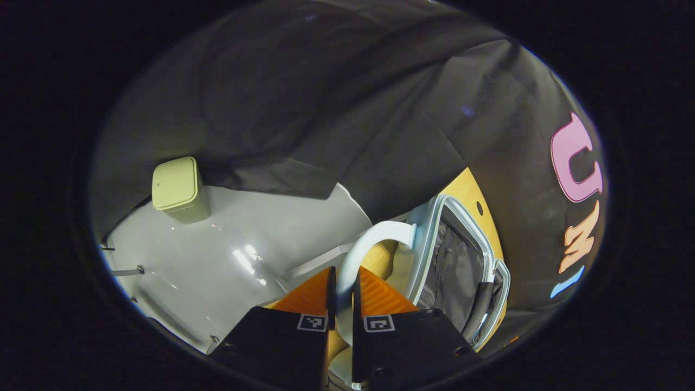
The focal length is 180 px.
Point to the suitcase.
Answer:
[456, 260]

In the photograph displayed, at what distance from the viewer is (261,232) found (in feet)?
2.559

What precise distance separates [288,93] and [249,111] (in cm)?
12.7

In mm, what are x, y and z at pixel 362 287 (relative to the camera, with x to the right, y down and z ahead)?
(10, 68, 104)

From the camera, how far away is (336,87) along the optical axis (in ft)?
1.313

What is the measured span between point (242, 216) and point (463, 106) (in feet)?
3.668

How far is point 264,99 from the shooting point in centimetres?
35.4

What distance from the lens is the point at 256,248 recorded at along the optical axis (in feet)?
2.406

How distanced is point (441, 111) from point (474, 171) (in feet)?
0.949

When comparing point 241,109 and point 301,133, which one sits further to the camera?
point 301,133

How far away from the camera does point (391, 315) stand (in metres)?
0.064

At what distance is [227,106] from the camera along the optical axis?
32.8 centimetres

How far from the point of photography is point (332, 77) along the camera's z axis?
35.6 cm

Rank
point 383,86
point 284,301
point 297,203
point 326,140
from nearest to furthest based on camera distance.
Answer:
1. point 284,301
2. point 383,86
3. point 326,140
4. point 297,203

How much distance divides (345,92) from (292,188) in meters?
0.604

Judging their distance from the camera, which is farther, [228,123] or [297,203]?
[297,203]

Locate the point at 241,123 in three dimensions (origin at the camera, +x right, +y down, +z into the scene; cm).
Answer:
(-31.8, -26.0, 40.9)

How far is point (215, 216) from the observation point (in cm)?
68.1
